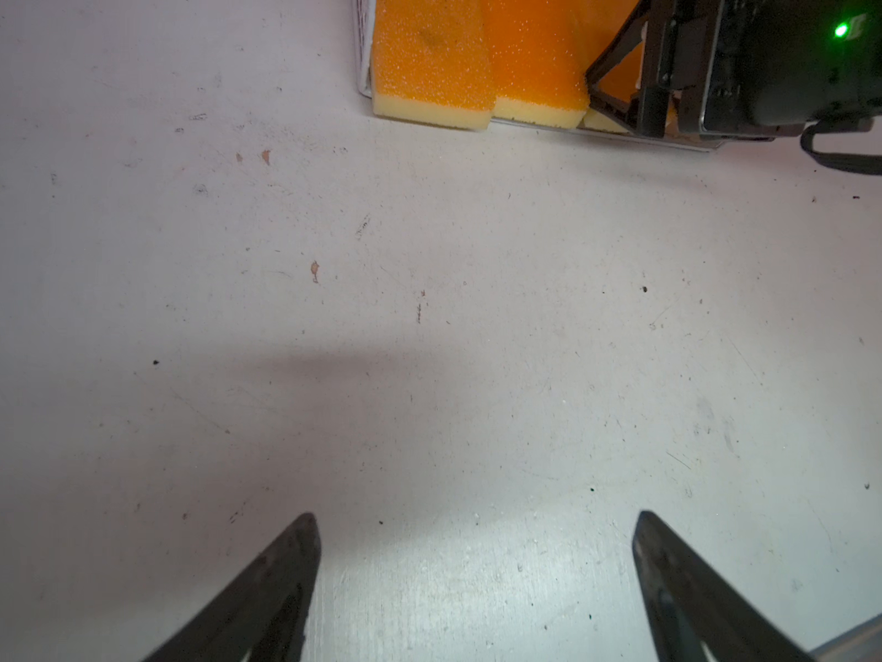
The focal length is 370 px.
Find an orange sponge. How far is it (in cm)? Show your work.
Position in the image: (434, 84)
Endpoints: (371, 64), (490, 64)
Span in pixels = 490 − 371 = 119 px
Physical span ≈ 7.1 cm
Depth = focal length × physical span ÷ span in pixels = 370 × 7.1 ÷ 119 = 22.1 cm
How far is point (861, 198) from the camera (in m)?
0.403
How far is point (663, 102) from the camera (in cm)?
20.0
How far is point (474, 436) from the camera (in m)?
0.197
